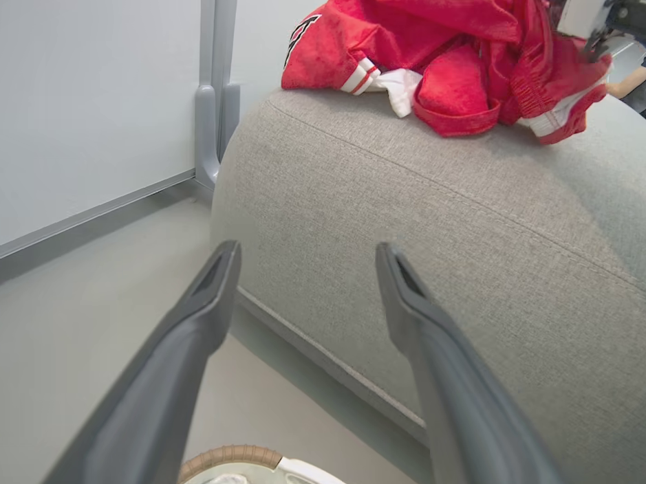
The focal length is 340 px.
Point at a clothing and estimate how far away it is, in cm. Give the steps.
Location: (507, 71)
Endpoints: (288, 51), (604, 75)
Apparent size = √((604 − 288)² + (75 − 51)²) = 317 px
Physical size ≈ 26.4 cm
Depth = focal length × physical size / apparent size = 340 × 26.4 / 317 = 28.3 cm
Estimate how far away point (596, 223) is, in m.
0.238
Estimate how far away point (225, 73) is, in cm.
60.4
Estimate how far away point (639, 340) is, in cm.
21.3
